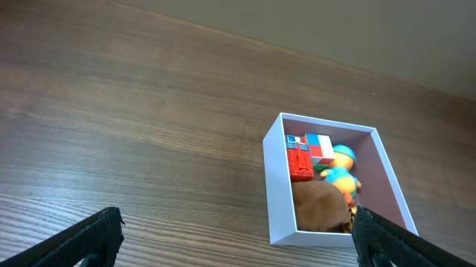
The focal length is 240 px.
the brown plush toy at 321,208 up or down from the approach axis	Down.
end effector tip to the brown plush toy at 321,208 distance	27 centimeters.
